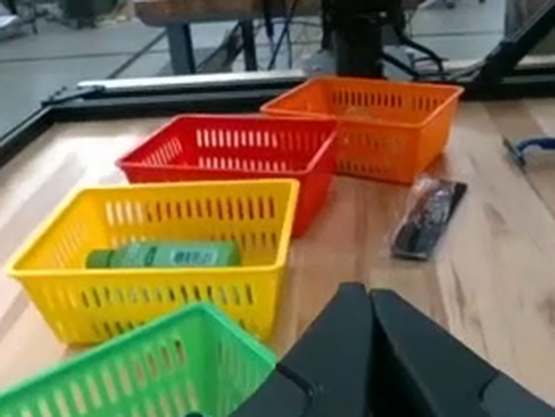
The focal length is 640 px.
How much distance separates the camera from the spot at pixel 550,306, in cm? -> 39.5 cm.
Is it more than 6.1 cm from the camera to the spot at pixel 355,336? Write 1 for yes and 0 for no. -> 1
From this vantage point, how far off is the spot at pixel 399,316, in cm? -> 9.1 cm.
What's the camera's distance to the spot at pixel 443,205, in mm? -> 542 mm.
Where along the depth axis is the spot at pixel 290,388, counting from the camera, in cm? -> 7.0 cm.
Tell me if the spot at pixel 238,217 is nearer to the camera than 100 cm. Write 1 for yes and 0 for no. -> 1
